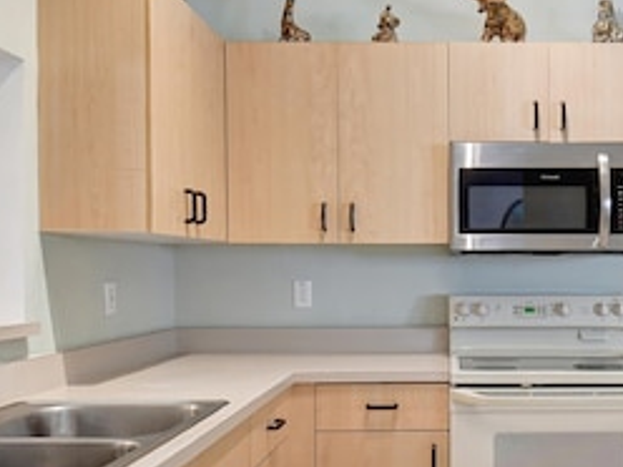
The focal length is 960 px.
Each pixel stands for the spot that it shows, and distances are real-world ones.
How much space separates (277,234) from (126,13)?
40.8 inches

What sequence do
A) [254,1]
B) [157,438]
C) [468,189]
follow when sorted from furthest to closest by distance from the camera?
[254,1], [468,189], [157,438]

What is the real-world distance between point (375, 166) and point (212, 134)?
58 cm

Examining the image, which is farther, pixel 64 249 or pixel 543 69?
pixel 543 69

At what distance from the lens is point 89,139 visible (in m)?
2.77

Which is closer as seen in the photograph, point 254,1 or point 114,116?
point 114,116

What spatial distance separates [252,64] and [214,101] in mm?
233

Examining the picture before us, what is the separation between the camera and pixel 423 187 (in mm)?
3482

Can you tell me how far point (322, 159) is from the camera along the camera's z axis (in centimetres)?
355

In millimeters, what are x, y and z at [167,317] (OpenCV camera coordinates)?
(-544, 333, 3828)

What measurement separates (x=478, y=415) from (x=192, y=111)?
1331 millimetres

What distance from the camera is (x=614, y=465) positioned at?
2978 mm

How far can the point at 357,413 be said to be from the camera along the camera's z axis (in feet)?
10.5

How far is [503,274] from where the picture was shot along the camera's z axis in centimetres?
373

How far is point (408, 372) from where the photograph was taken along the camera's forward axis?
3.18 meters

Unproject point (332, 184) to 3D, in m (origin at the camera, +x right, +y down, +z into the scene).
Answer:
(0.09, -0.17, 3.53)

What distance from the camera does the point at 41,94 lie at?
2795 mm

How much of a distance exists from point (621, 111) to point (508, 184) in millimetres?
503

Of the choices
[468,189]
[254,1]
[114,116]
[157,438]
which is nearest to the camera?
[157,438]

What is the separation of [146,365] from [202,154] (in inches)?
30.3

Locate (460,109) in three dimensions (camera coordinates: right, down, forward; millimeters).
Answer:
(545, -447, 3477)

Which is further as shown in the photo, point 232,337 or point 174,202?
point 232,337

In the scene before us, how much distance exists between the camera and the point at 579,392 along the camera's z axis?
9.88 ft
